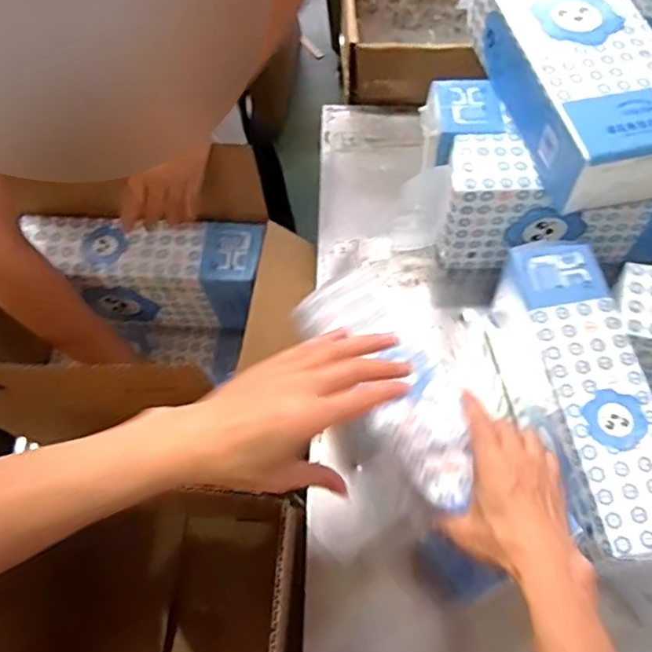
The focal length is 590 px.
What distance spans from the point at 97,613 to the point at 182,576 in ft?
0.395

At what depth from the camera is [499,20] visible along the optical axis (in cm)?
72.2

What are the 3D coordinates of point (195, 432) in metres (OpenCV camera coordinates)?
(-0.085, 0.071, 0.404)

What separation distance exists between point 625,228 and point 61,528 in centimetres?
71.6

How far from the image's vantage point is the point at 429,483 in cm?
51.4

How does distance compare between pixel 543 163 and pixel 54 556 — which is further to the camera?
pixel 54 556

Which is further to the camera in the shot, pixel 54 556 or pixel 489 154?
pixel 54 556

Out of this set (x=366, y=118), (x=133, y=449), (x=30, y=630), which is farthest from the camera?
(x=366, y=118)

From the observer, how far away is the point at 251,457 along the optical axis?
0.402 meters

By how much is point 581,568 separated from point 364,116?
784mm

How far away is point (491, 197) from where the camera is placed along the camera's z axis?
0.688 metres

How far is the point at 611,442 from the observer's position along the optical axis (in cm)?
52.5

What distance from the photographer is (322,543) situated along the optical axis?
2.157 ft

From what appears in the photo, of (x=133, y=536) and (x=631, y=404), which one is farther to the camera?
(x=133, y=536)

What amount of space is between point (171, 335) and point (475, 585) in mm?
616

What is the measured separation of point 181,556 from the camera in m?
0.929

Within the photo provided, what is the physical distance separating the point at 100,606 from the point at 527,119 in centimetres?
87.0

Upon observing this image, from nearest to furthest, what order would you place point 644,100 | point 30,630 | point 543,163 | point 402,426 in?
point 402,426 → point 644,100 → point 543,163 → point 30,630

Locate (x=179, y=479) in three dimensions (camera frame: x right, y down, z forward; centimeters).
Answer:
(-9.3, 10.0, 39.4)

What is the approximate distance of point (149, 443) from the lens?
0.399 metres

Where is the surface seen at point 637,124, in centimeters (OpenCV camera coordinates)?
(32.5, -21.0, 58.9)

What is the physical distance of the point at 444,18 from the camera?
4.024 ft

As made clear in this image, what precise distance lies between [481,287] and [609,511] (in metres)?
0.418
